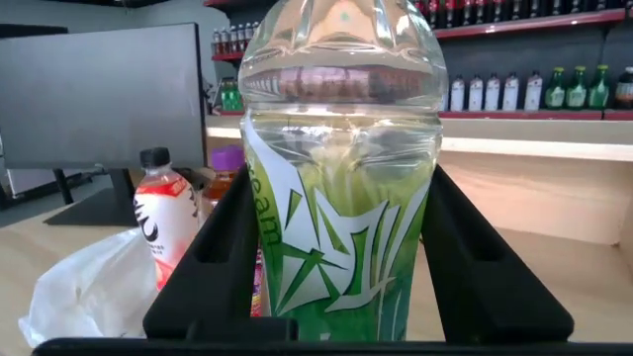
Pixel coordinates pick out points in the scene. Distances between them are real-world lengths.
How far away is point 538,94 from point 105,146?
185.4 centimetres

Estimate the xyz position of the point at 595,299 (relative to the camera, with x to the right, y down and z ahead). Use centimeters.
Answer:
(30.9, 13.6, 36.3)

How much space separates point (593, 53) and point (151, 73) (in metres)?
1.96

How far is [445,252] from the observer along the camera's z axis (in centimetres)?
9.3

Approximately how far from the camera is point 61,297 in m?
0.37

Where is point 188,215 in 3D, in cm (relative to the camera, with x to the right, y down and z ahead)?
(-14.9, 4.3, 37.3)

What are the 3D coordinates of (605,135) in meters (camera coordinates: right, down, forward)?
(0.320, -0.046, 0.363)

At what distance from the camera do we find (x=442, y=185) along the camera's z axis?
106 millimetres

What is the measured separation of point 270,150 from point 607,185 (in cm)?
53.4

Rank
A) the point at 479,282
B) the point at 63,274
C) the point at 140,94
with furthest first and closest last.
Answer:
1. the point at 140,94
2. the point at 63,274
3. the point at 479,282

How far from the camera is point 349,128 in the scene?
8.4 cm

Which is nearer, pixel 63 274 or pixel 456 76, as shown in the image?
pixel 63 274

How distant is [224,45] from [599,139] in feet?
7.11

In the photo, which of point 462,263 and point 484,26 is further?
point 484,26

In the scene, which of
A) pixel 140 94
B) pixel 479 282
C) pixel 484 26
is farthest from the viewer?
pixel 484 26

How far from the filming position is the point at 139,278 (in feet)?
1.41

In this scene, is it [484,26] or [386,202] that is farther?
[484,26]

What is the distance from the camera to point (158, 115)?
66.2 cm

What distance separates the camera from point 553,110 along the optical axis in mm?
1602

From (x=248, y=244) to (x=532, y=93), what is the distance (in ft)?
6.37

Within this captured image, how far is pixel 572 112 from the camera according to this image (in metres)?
1.55

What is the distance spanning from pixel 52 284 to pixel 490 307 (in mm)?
466

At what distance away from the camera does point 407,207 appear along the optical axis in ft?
0.30
